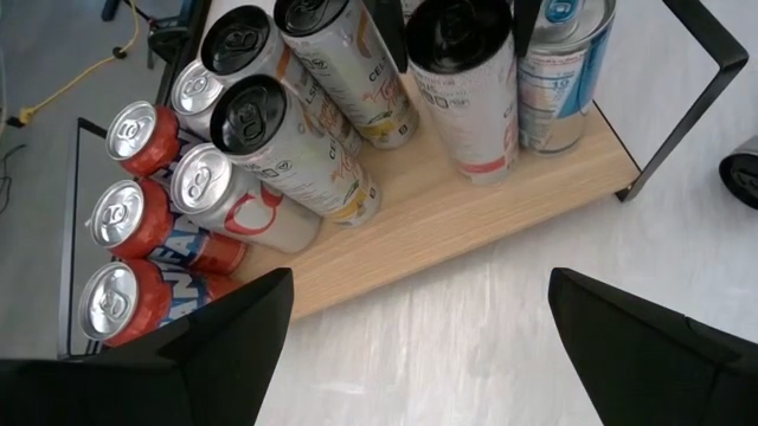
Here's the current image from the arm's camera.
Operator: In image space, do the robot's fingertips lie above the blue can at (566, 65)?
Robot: No
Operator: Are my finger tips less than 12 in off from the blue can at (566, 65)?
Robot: Yes
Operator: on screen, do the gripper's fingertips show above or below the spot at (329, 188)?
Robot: Below
